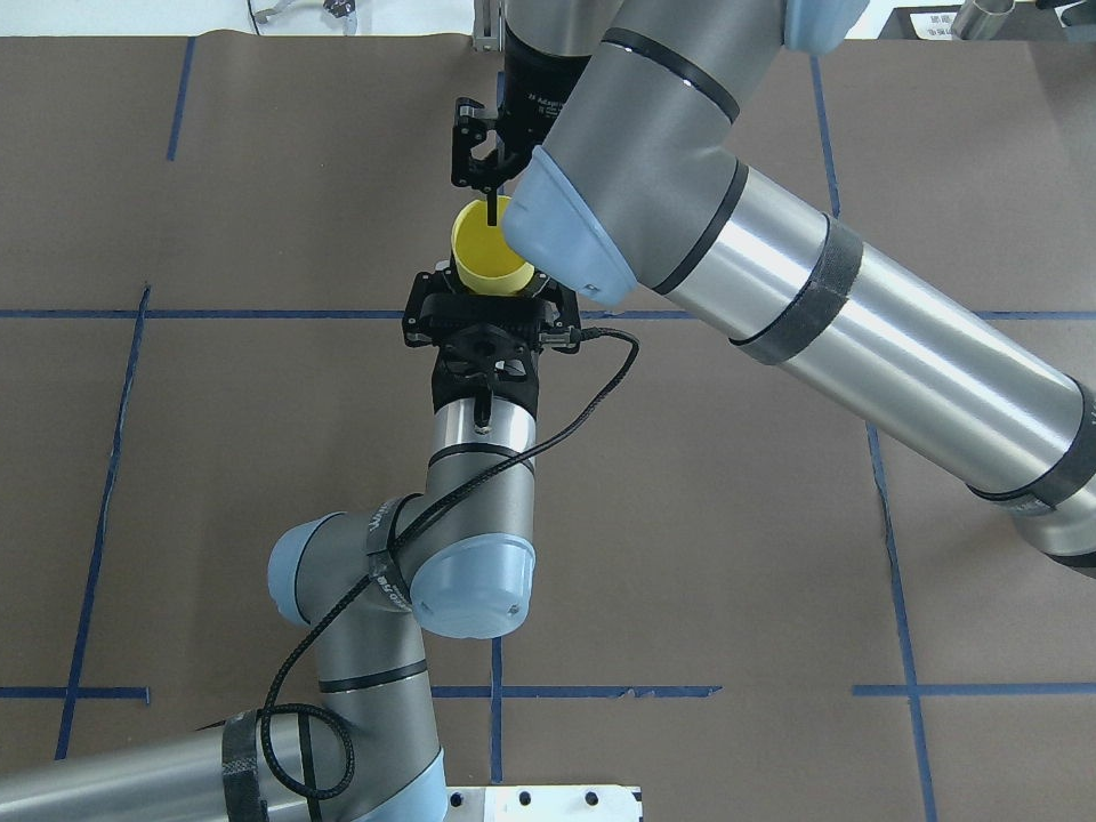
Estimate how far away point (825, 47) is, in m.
0.363
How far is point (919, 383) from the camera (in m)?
0.391
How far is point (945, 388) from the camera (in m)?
0.391
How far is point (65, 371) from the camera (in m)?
0.866
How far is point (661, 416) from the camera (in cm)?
85.7
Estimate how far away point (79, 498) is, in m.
0.820
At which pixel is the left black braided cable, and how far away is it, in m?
(283, 658), 0.764 m
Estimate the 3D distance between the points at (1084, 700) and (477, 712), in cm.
57.6
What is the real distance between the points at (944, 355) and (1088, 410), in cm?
8.7
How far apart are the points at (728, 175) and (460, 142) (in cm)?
23.7
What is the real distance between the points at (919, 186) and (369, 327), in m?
0.680
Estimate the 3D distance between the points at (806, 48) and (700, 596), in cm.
55.3
